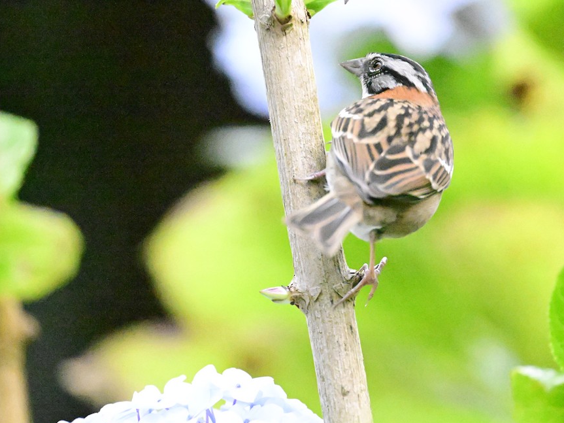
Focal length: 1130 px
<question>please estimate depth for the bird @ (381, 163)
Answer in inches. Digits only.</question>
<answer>16.7</answer>
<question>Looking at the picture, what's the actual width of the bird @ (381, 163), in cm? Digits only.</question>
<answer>4.6</answer>
